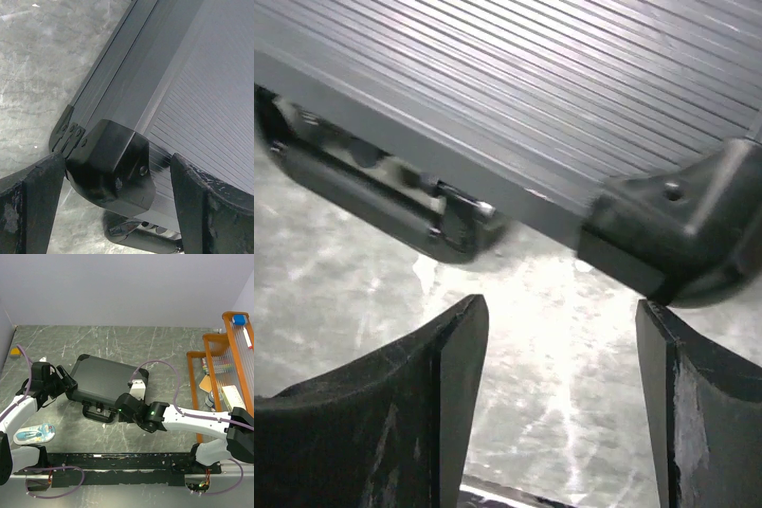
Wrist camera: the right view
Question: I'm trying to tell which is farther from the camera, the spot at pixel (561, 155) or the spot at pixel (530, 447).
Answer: spot at pixel (530, 447)

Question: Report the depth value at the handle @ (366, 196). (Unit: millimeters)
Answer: 233

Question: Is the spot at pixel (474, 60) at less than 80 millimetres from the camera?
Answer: no

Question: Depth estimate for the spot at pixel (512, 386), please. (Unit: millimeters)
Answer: 248

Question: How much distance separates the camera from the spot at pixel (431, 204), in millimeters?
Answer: 226

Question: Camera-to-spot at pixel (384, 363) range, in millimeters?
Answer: 94

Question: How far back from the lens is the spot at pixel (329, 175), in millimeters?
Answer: 239

